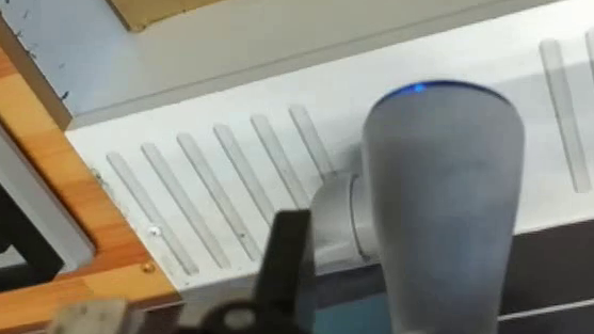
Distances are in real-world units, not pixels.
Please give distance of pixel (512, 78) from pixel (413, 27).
about 4.7 cm
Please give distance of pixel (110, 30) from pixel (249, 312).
about 33.7 cm
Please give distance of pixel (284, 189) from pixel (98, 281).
about 12.4 cm
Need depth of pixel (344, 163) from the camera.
about 35.9 cm
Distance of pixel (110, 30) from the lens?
about 42.9 cm
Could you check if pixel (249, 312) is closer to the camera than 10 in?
yes
